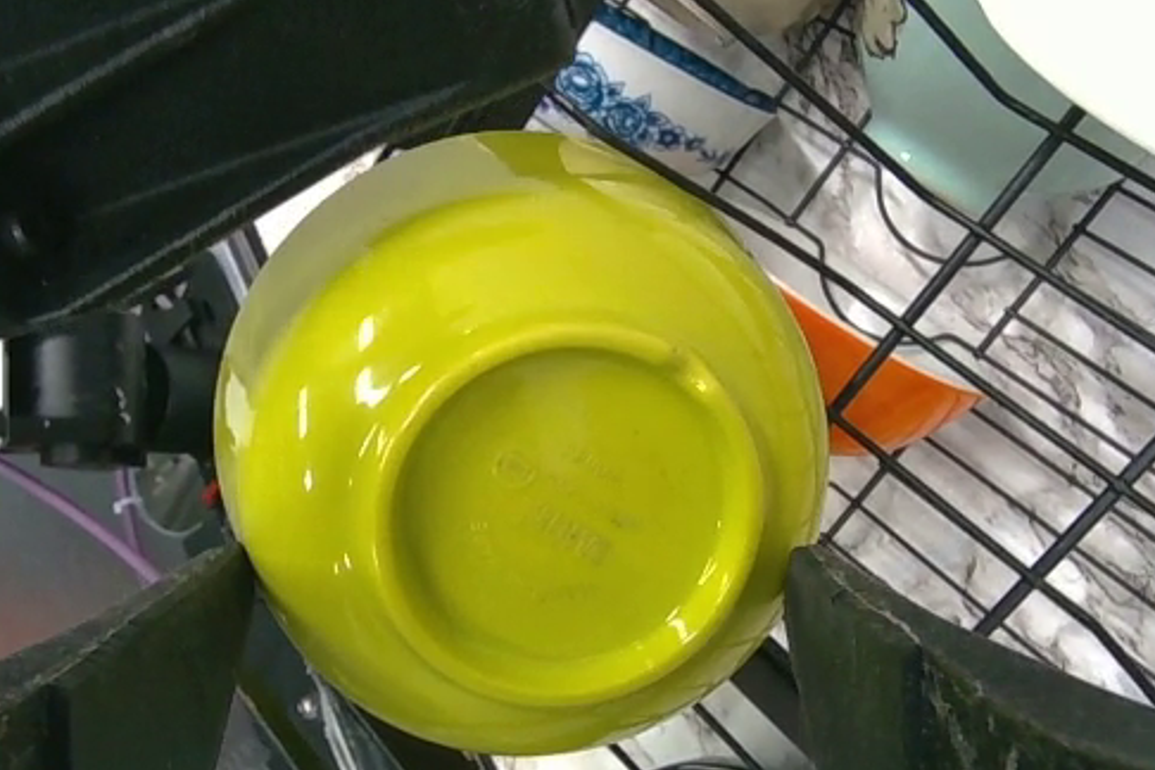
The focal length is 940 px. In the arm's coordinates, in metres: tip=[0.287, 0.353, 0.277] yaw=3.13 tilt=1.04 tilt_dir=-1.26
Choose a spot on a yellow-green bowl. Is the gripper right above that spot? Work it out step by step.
Yellow-green bowl: pixel (524, 431)
Going straight down, the gripper lands at: (524, 566)
Gap right in the image ≈ 0.012 m
Gap up in the image ≈ 0.019 m
Image right, in the arm's axes = (cos(yaw), sin(yaw)) = (cos(3.13), sin(3.13)) = (-1.000, 0.012)
Image up, in the arm's axes = (-sin(yaw), cos(yaw)) = (-0.012, -1.000)
Move = gap right × image right + gap up × image up = 0.012 × (-1.000, 0.012) + 0.019 × (-0.012, -1.000) = (-0.012, -0.019) m
Goal = tip + move = (0.287, 0.353) + (-0.012, -0.019) = (0.275, 0.334) m
Length of the move = √((-0.012)² + (-0.019)²) = 0.022 m
Lined up (within 0.02 m)? 0.022 ≥ 0.02, so no
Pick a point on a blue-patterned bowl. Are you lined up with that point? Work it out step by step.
Blue-patterned bowl: pixel (635, 81)
Going straight down, the gripper lands at: (524, 566)
Gap right in the image ≈ -0.046 m (as if seen from straight overhead; perspective puts the point's pixel right of the landing spot)
Gap up in the image ≈ 0.156 m
Image right, in the arm's axes = (cos(yaw), sin(yaw)) = (cos(3.13), sin(3.13)) = (-1.000, 0.012)
Image up, in the arm's axes = (-sin(yaw), cos(yaw)) = (-0.012, -1.000)
Move = gap right × image right + gap up × image up = -0.046 × (-1.000, 0.012) + 0.156 × (-0.012, -1.000) = (0.044, -0.157) m
Goal = tip + move = (0.287, 0.353) + (0.044, -0.157) = (0.331, 0.196) m
Length of the move = √(0.044² + (-0.157)²) = 0.163 m
Lined up (within 0.02 m)? 0.163 ≥ 0.02, so no
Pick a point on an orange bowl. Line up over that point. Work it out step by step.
Orange bowl: pixel (916, 395)
Going straight down, the gripper lands at: (524, 566)
Gap right in the image ≈ 0.037 m
Gap up in the image ≈ 0.044 m
Image right, in the arm's axes = (cos(yaw), sin(yaw)) = (cos(3.13), sin(3.13)) = (-1.000, 0.012)
Image up, in the arm's axes = (-sin(yaw), cos(yaw)) = (-0.012, -1.000)
Move = gap right × image right + gap up × image up = 0.037 × (-1.000, 0.012) + 0.044 × (-0.012, -1.000) = (-0.038, -0.044) m
Goal = tip + move = (0.287, 0.353) + (-0.038, -0.044) = (0.249, 0.309) m
Length of the move = √((-0.038)² + (-0.044)²) = 0.058 m
Lined up before moving (within 0.02 m)? 0.058 ≥ 0.02, so no
